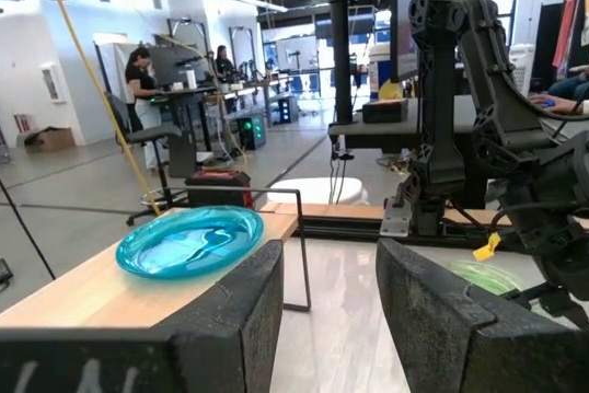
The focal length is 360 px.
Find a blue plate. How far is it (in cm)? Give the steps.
Position in the image: (194, 240)
Edge pixels: (118, 261), (263, 225)
Apparent size = √((263 - 118)² + (261 - 225)²) = 149 px
Physical size ≈ 14.8 cm
Depth = focal length × physical size / apparent size = 360 × 14.8 / 149 = 35.8 cm
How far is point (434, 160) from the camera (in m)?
0.575
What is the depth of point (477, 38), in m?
0.431
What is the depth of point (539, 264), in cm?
39.2
